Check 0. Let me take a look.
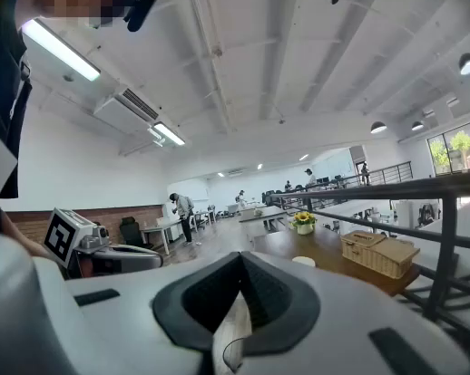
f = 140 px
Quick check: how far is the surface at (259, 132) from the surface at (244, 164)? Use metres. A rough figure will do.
1.2
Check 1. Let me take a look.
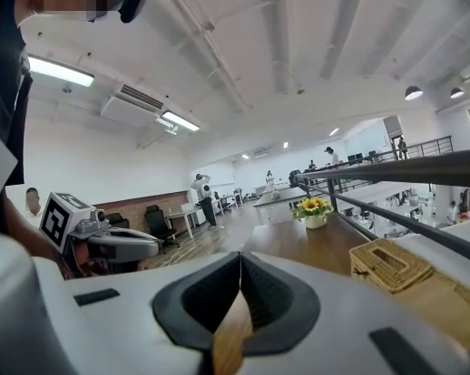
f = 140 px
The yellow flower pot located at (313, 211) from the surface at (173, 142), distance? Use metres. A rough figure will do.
4.8
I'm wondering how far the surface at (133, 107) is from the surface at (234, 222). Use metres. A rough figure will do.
3.9
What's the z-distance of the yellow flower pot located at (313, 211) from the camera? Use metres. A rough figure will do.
0.7
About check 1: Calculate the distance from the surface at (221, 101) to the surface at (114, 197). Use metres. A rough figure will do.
3.6
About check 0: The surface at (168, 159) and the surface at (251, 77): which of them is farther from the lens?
surface at (168, 159)
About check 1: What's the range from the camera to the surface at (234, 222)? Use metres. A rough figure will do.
4.3
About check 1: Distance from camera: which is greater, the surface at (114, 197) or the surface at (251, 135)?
surface at (251, 135)
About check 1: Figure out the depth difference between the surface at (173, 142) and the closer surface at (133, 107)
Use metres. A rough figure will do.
2.6
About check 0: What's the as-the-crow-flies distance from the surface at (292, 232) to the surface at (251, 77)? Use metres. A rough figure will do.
3.2
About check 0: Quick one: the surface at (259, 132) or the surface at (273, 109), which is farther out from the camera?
surface at (259, 132)
